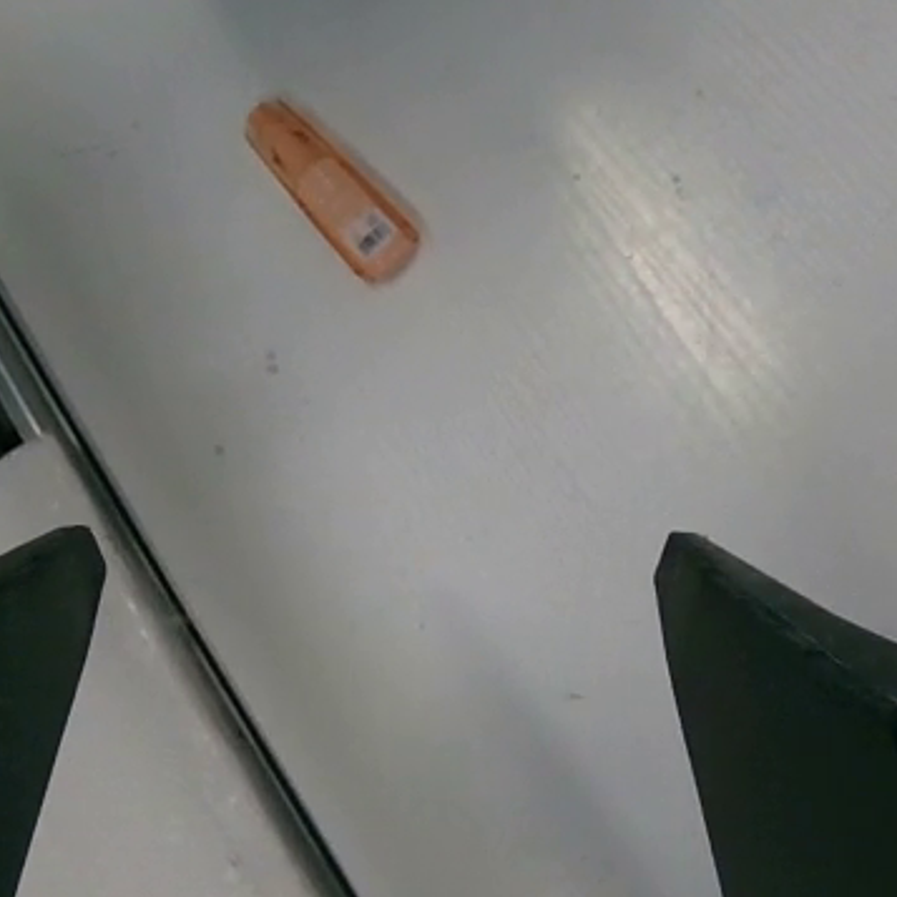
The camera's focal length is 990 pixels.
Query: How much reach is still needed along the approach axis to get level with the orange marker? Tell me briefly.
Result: Approximately 20.9 cm.
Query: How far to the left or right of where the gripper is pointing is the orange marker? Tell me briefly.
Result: Close to 1.9 cm left.
